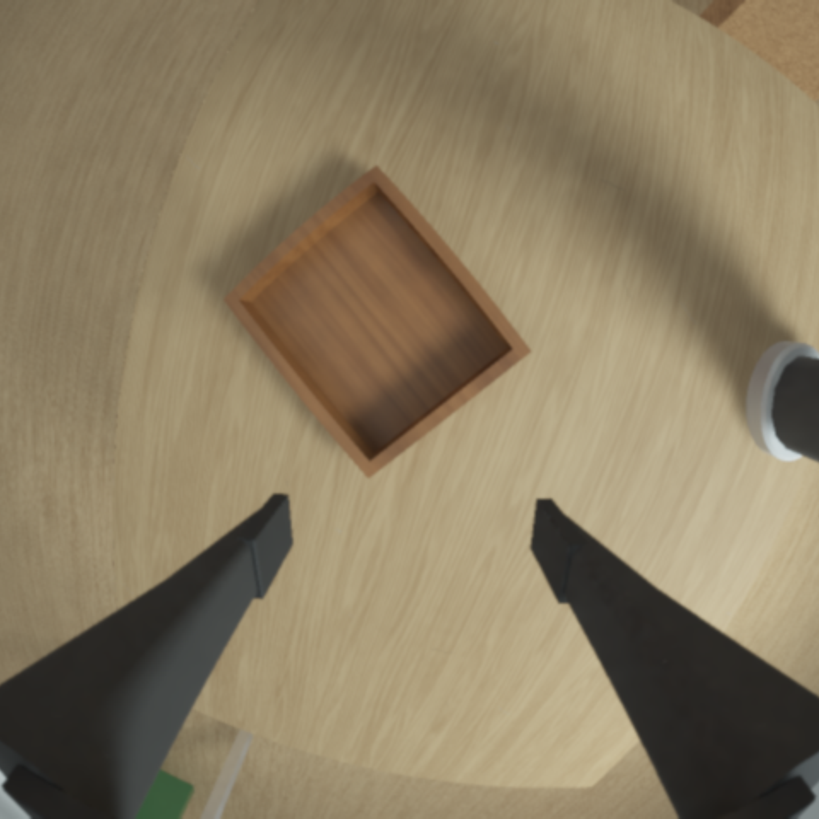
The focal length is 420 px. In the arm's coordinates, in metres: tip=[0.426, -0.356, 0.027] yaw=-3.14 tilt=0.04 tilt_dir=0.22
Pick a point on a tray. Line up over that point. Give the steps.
Tray: at (376, 321)
Spot straight below the gripper: (420, 440)
Offset right in the picture ≈ -0.028 m
Offset up in the picture ≈ 0.071 m
Picture right, in the arm's axes = (cos(yaw), sin(yaw)) = (cos(-3.14), sin(-3.14)) = (-1.000, -0.002)
Picture up, in the arm's axes = (-sin(yaw), cos(yaw)) = (0.002, -1.000)
Move = offset right × picture right + offset up × picture up = -0.028 × (-1.000, -0.002) + 0.071 × (0.002, -1.000) = (0.028, -0.071) m
Target = tip + move = (0.426, -0.356) + (0.028, -0.071) = (0.454, -0.427) m
Distance to move = √(0.028² + (-0.071)²) = 0.076 m
Lined up before moving (within 0.02 m)? 0.076 ≥ 0.02, so no
